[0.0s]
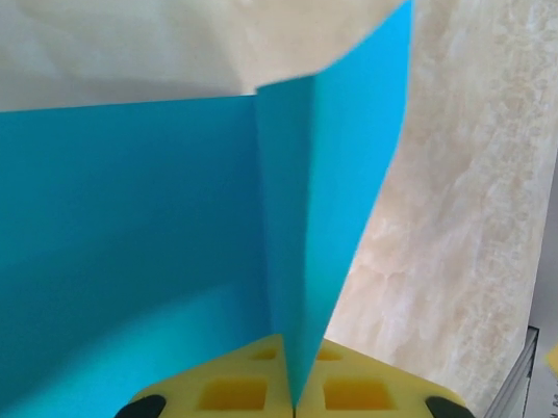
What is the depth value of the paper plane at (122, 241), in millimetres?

I'd estimate 92 mm.

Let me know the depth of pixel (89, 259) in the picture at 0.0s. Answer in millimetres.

Around 88 mm.

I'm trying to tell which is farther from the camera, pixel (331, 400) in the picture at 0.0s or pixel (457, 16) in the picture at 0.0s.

I think pixel (457, 16) in the picture at 0.0s.

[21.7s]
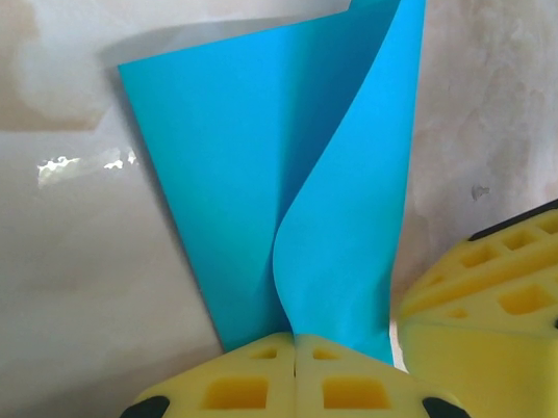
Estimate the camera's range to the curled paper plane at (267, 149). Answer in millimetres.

Looks like 79 mm.

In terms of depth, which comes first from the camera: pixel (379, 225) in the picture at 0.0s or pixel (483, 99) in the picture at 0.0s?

The nearer one is pixel (379, 225) in the picture at 0.0s.

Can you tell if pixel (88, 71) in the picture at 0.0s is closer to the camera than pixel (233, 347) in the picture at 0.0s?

yes

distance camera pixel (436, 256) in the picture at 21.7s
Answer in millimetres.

Around 136 mm.

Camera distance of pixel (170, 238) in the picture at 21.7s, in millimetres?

I'd say 76 mm.

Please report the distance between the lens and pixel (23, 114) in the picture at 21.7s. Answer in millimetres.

60 mm.

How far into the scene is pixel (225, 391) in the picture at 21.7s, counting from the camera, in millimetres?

Around 72 mm.

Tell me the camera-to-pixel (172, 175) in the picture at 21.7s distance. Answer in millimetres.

I'd say 71 mm.

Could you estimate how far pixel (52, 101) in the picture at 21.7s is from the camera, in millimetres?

62 mm or so.

